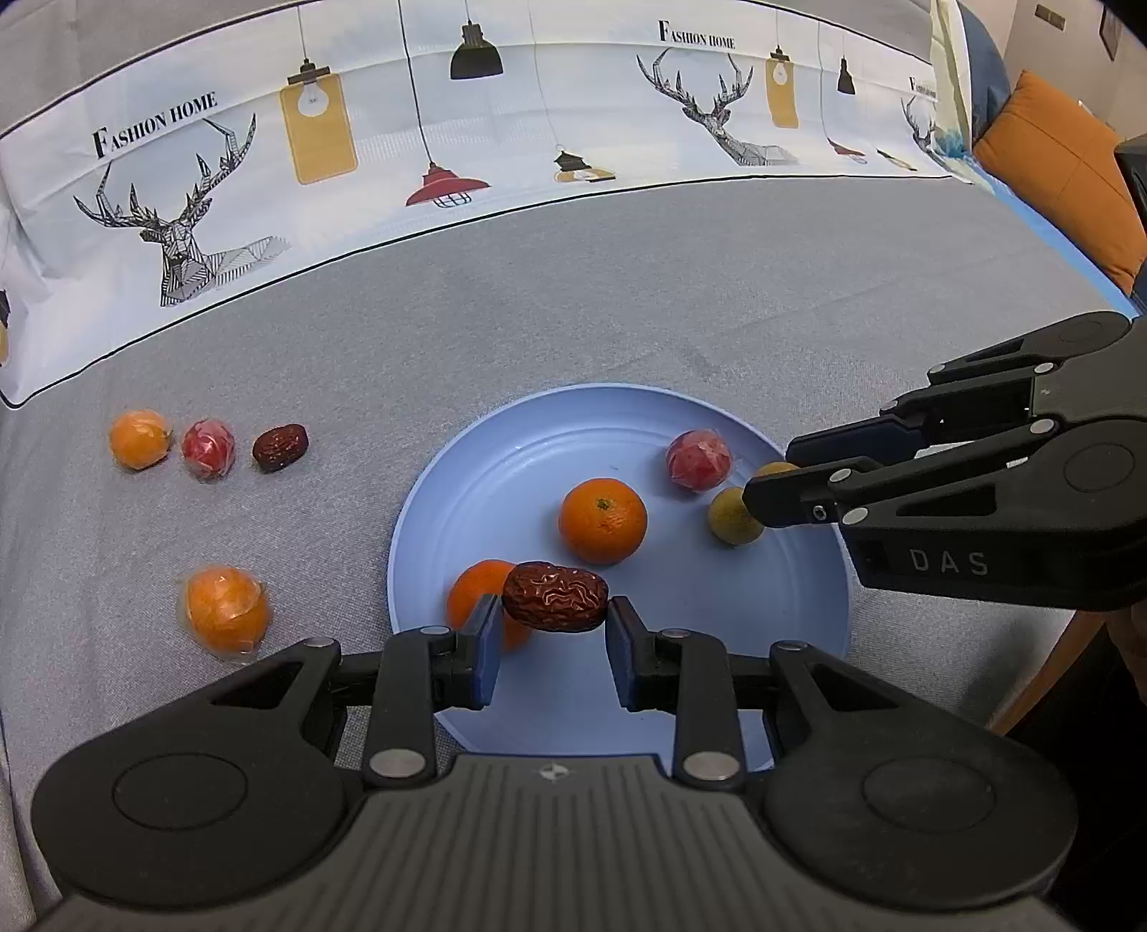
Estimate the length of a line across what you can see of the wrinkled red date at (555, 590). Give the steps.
True size ≈ 2.0 cm
Opposite edges: (547, 632), (560, 566)
Size in pixels = √((560 − 547)² + (632 − 566)²) = 67 px
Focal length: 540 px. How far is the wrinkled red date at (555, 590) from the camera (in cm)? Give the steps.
Depth = focal length × true size / size in pixels = 540 × 2.0 / 67 = 16.1 cm
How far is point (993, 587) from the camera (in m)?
0.08
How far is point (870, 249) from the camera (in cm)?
44.3
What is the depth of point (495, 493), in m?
0.25
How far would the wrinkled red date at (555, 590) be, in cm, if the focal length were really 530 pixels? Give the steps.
Depth = focal length × true size / size in pixels = 530 × 2.0 / 67 = 15.8 cm
